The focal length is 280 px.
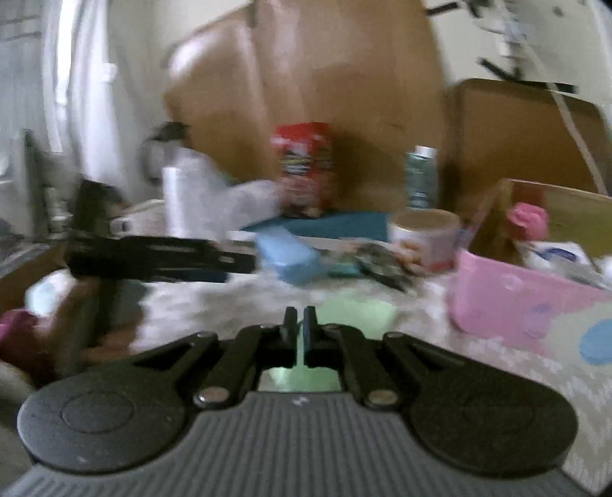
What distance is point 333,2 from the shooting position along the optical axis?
1.458ft

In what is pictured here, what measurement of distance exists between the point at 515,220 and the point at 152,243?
0.400 meters

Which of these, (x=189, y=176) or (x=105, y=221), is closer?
(x=105, y=221)

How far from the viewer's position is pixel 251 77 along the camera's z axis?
62.0 cm

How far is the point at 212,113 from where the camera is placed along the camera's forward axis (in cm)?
71.5

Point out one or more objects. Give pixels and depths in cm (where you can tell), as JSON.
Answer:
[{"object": "pink box", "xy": [509, 302], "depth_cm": 16.6}, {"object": "light green cloth", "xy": [355, 311]}]

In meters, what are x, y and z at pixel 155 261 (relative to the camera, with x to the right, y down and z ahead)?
(-0.108, 0.012, 0.197)

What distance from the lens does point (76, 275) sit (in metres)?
0.171

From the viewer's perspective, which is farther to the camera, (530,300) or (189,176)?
(189,176)

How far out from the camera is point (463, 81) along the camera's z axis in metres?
0.409

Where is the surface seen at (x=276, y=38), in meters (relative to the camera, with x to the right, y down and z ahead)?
(-0.052, -0.490, 0.543)

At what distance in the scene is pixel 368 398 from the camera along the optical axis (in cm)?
5.7

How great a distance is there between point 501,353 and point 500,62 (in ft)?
1.714

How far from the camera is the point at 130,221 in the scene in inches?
20.06

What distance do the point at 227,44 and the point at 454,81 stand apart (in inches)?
22.24

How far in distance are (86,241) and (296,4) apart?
2.134ft

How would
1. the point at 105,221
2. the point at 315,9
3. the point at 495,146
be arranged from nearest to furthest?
the point at 105,221
the point at 495,146
the point at 315,9

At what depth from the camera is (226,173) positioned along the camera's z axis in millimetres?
754
